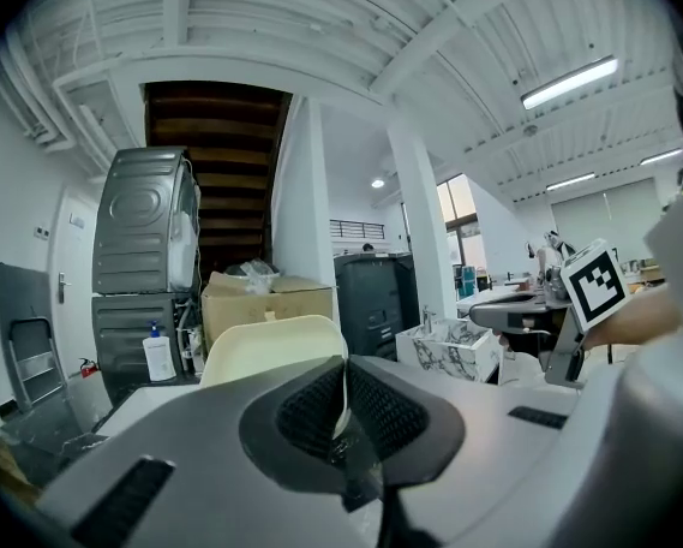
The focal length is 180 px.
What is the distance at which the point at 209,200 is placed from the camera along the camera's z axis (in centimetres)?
170.4

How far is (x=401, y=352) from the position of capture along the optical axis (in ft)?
3.09

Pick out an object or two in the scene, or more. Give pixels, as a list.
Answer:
- soap dish (271, 349)

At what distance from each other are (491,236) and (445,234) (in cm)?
455.0

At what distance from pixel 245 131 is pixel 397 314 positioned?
2.13 meters

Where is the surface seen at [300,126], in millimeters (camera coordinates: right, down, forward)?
(-350, -1245, 1250)

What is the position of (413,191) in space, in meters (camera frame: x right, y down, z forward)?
(0.605, -0.686, 1.372)

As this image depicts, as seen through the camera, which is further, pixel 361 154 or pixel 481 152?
pixel 361 154

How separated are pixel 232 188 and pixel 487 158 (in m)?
3.44

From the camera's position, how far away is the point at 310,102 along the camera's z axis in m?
1.11

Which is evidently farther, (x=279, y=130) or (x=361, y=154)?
(x=361, y=154)

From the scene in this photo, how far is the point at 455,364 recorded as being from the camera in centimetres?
66.2

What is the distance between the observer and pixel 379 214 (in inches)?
233.92

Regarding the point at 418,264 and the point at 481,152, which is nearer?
the point at 418,264

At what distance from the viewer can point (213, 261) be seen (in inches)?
88.21

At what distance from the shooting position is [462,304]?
1575 millimetres

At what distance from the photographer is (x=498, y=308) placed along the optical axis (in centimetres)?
18.6

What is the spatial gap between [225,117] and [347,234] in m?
4.56
